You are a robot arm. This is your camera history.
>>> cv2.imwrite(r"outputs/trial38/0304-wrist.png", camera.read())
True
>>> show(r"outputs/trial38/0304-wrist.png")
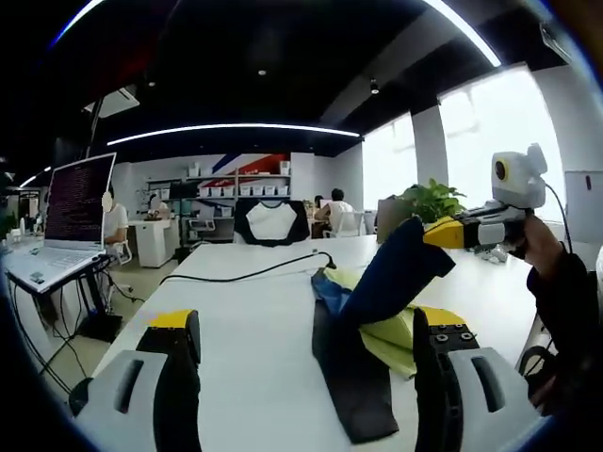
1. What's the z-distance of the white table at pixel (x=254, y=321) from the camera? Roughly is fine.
Maybe 0.3 meters.
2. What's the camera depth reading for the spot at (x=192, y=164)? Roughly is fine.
4.4 meters from the camera.
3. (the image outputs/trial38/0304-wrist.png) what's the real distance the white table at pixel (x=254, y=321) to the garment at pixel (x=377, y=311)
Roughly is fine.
Straight line: 0.2 meters.
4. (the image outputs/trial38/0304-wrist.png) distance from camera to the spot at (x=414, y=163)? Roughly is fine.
Depth: 2.9 meters.
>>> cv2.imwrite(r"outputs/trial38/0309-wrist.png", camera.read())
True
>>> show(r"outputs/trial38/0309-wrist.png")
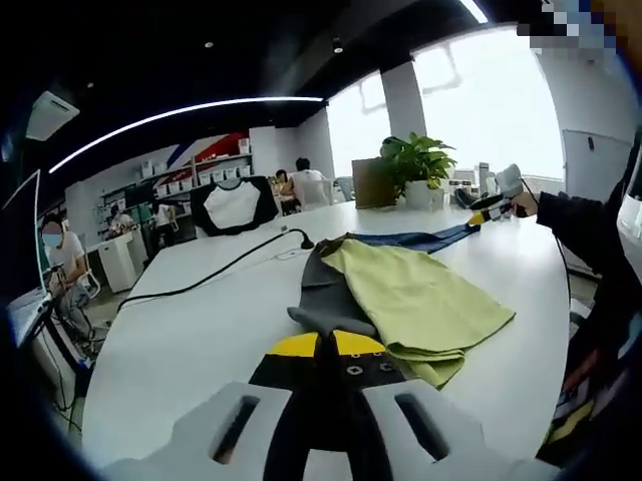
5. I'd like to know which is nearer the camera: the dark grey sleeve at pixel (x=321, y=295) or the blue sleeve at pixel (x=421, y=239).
It looks like the dark grey sleeve is nearer.
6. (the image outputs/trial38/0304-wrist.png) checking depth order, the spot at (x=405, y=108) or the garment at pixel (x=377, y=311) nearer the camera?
the garment at pixel (x=377, y=311)
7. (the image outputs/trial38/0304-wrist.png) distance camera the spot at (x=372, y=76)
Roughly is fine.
Somewhere near 2.1 meters.
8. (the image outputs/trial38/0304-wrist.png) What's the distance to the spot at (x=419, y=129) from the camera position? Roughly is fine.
Around 2.6 meters.
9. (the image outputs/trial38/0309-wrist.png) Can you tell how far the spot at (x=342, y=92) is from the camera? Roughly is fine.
I'd say 3.4 meters.
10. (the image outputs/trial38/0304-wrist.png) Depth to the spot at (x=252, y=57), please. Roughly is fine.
That's 1.8 meters.
